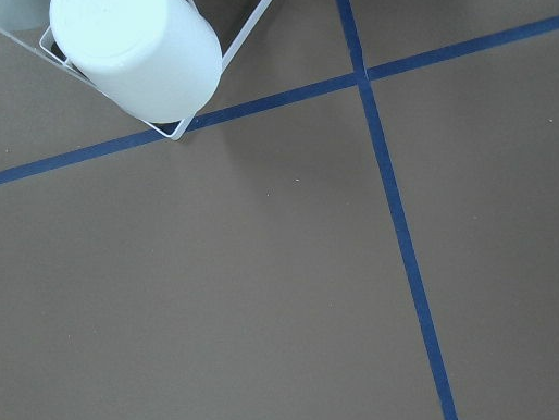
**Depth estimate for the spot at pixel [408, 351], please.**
Approximately 15.0 in.

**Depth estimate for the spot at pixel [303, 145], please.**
Approximately 15.5 in.

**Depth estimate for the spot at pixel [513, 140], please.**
Approximately 14.8 in.

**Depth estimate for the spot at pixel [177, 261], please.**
Approximately 15.9 in.

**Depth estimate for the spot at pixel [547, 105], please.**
Approximately 14.7 in.

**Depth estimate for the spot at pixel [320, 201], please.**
Approximately 15.4 in.

